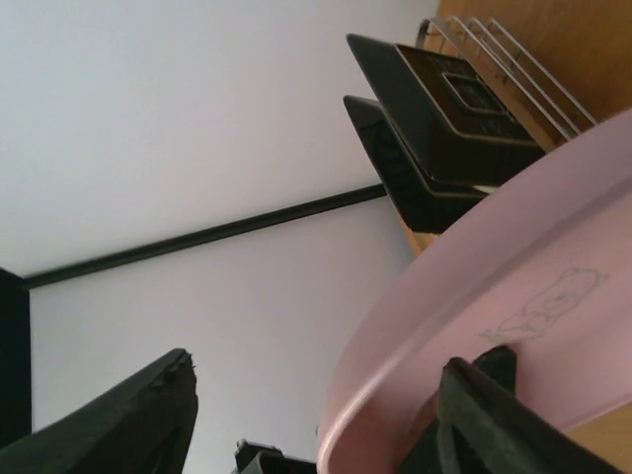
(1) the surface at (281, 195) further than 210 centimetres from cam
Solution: No
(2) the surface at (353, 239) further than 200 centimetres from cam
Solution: No
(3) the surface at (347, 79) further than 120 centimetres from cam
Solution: No
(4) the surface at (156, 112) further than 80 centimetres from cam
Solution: No
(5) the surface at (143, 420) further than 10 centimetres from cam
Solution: No
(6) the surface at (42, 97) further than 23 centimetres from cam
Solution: Yes
